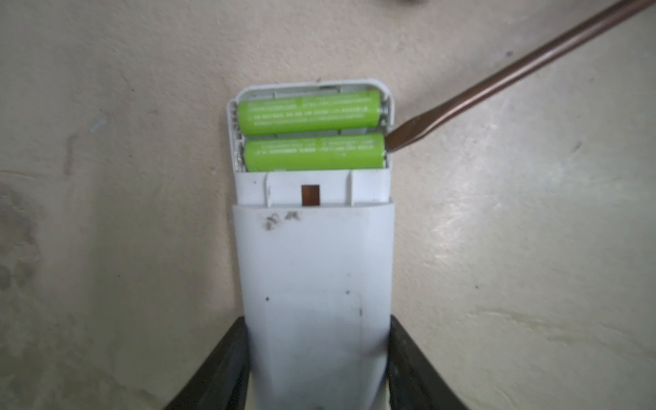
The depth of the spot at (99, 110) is 8.5cm.
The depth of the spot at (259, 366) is 8.3cm.
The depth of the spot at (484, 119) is 7.7cm.
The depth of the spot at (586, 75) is 7.2cm.
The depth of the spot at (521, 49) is 7.2cm.
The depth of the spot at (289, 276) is 7.4cm.
